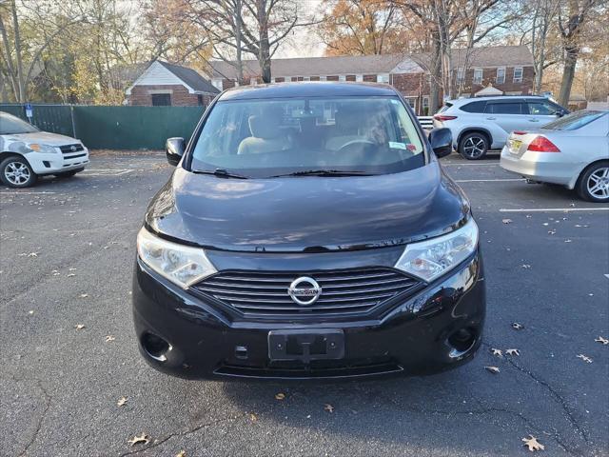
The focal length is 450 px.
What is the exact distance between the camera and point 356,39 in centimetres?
5444

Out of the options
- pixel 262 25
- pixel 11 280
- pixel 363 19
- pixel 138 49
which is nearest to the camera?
pixel 11 280

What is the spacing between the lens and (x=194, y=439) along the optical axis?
231cm

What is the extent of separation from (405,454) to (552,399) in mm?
1016

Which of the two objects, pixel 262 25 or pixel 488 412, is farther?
pixel 262 25

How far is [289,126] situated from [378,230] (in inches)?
61.7

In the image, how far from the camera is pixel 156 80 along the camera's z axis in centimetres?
3594

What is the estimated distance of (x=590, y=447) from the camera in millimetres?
2209

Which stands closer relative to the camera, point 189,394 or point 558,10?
point 189,394

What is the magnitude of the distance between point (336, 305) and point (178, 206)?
107 cm

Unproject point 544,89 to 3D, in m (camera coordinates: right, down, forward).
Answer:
(28.76, -16.57, 53.41)

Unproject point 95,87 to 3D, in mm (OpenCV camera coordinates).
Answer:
(-14519, -9823, 31016)

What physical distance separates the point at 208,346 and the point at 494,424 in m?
1.57

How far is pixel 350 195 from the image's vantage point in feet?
8.18

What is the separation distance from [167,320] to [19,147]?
9.49 m

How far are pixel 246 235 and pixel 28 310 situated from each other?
270 cm

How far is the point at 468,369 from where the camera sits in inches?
113

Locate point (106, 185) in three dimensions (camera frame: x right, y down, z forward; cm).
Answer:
(-458, -100, 1029)

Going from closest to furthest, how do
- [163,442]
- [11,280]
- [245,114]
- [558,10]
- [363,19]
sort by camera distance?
[163,442] < [245,114] < [11,280] < [558,10] < [363,19]

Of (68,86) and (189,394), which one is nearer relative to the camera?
(189,394)

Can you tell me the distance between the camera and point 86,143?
61.3 ft

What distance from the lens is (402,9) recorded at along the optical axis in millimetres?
25000

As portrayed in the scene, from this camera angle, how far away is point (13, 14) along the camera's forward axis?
21094mm
